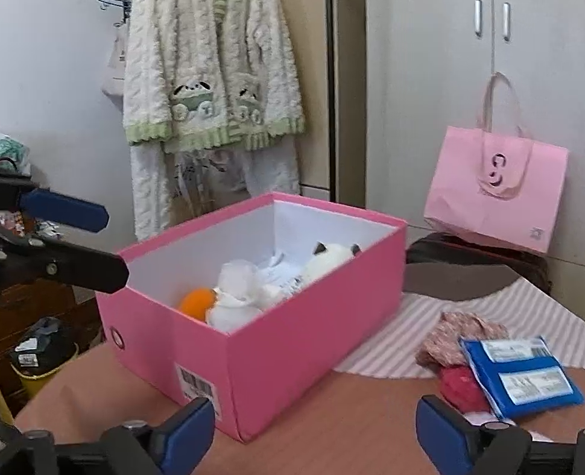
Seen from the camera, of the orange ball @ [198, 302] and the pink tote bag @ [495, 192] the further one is the pink tote bag.
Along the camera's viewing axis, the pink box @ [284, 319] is 0.342m out.
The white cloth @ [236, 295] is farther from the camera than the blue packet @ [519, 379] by 0.131m.
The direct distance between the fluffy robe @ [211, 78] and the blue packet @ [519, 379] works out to 1.115m.
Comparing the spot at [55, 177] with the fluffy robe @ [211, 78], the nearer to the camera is the fluffy robe @ [211, 78].
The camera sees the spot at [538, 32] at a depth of 0.890m.
